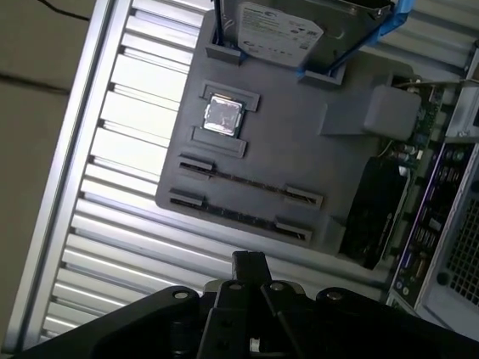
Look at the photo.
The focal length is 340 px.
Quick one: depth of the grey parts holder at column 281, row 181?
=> 13.3 in
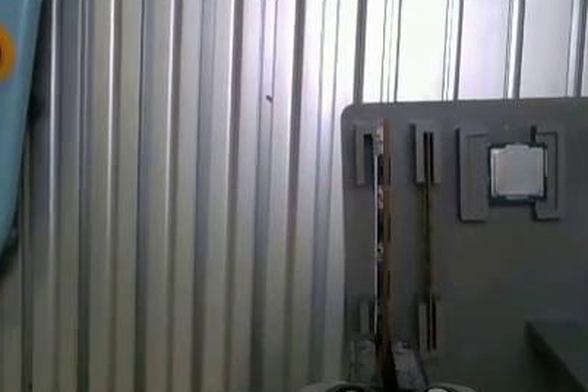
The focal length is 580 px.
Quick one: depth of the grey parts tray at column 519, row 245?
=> 14.4 in
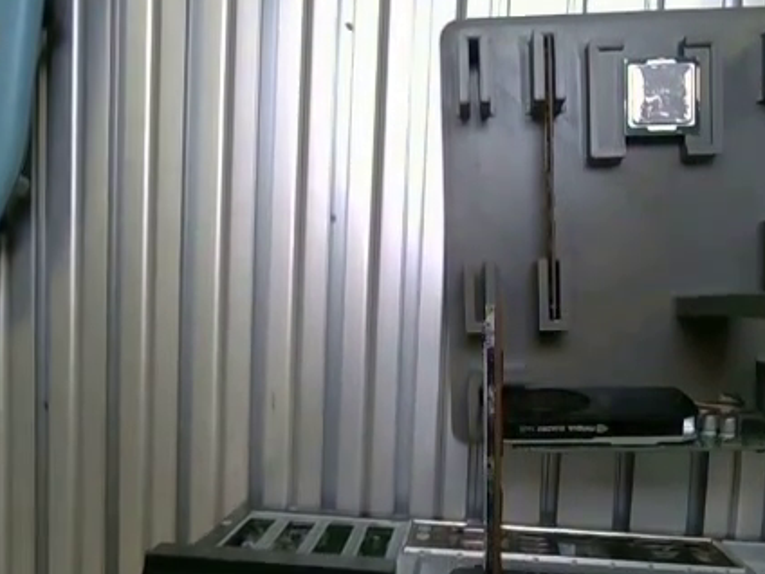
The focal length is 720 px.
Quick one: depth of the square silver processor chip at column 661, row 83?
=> 13.4 in
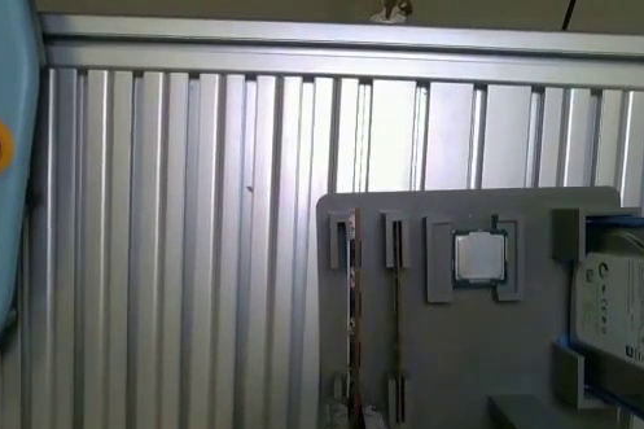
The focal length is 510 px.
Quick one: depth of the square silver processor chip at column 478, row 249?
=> 13.2 in
